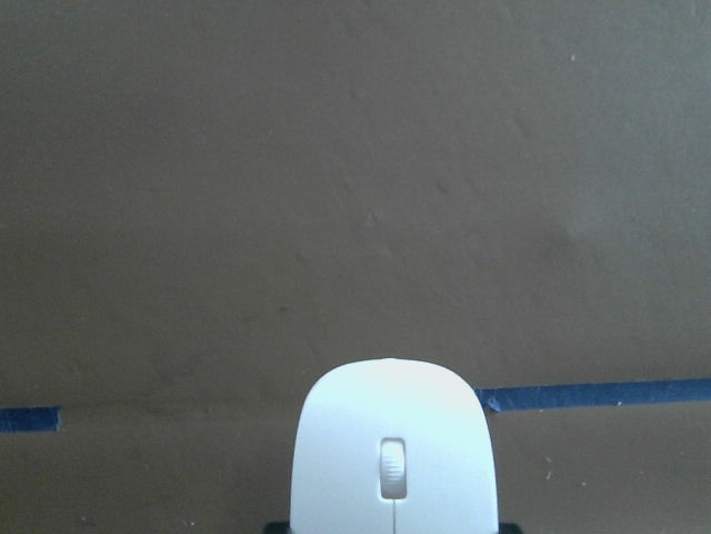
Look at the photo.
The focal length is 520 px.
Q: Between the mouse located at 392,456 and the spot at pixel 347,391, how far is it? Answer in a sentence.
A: Measured in 3D, the distance from the spot at pixel 347,391 to the mouse located at 392,456 is 21 mm.
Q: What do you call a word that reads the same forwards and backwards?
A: A word like that is called a palindrome.
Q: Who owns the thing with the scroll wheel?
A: I can't tell who owns it just from looking at it.
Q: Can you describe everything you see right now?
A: I'm looking at a plain brownish-grey surface with a few scuffs and specks. Strips of dark blue tape run along it at the left and right. A white computer mouse with a scroll wheel is at the bottom of my view.
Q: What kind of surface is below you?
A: It's a flat, dull brownish-grey surface with some small marks and specks on it.
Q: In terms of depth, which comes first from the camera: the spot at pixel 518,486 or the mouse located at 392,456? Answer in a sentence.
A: In this photo, of the spot at pixel 518,486 and the mouse located at 392,456, the one closer to the camera is the mouse located at 392,456.
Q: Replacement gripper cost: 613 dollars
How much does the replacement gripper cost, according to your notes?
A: The replacement gripper costs 613 dollars.
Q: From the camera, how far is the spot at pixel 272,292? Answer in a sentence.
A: The spot at pixel 272,292 appears at a camera distance of 218 mm.
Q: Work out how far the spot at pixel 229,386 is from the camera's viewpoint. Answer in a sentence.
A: The distance between the camera and the spot at pixel 229,386 comes out to 216 mm.
